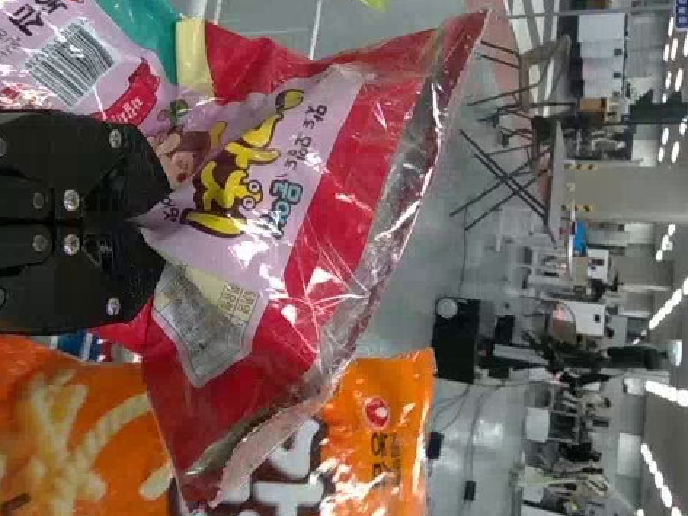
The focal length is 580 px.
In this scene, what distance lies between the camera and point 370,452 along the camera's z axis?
0.270 m

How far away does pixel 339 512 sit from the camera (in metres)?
0.254

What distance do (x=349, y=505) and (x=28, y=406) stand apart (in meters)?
0.150

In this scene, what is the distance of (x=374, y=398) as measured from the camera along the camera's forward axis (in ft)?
0.927

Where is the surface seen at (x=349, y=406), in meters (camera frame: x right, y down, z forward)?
(0.003, 0.070, 0.277)

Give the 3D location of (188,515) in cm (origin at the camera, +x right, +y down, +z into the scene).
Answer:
(-6.6, 10.9, 25.2)

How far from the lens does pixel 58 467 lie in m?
0.256

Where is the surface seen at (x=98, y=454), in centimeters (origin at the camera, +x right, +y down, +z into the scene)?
(-10.6, 8.5, 25.7)

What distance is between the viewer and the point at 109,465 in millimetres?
255

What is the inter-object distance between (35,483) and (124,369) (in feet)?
0.188

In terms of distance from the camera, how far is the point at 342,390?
0.279 metres

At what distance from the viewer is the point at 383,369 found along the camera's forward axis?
0.291 metres

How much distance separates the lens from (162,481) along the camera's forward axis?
254 millimetres

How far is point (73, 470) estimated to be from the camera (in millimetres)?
255
